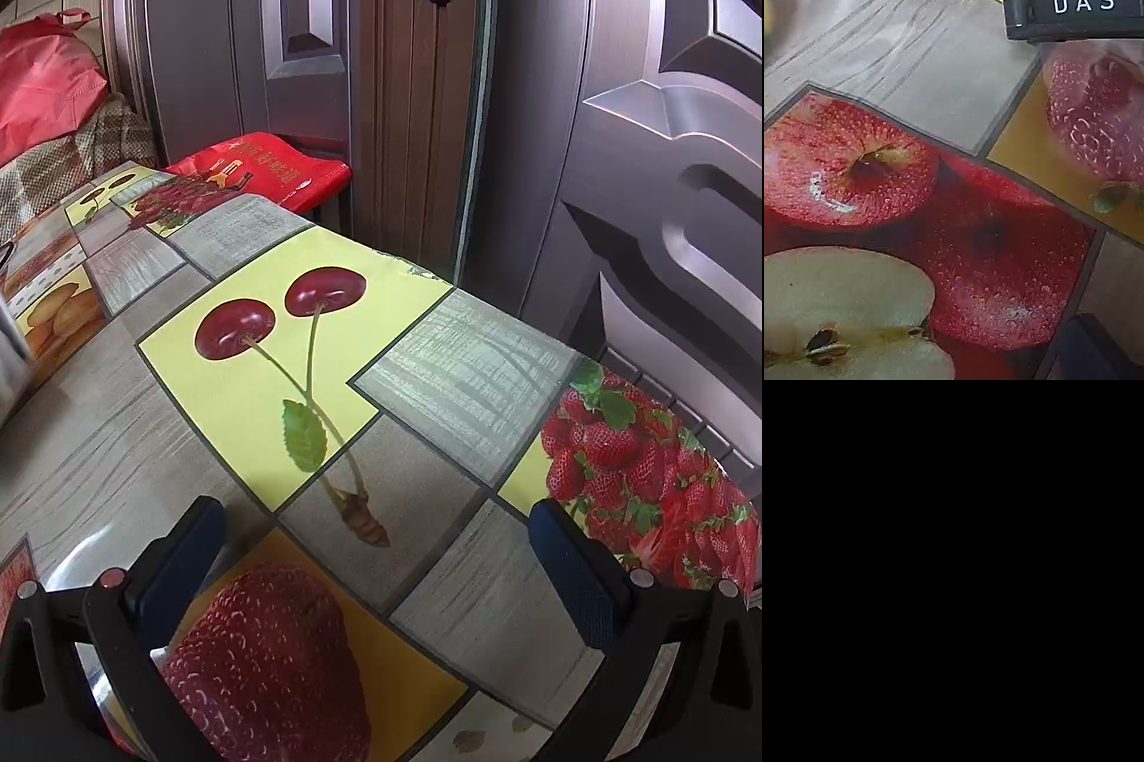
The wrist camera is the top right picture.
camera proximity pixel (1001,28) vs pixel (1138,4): Pixel (1138,4).
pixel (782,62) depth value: 7 in.
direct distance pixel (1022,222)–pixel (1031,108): 2 in.
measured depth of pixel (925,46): 7 in.
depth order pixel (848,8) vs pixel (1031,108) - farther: Pixel (848,8).
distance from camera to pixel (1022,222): 5 in.
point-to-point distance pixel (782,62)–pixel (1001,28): 4 in.
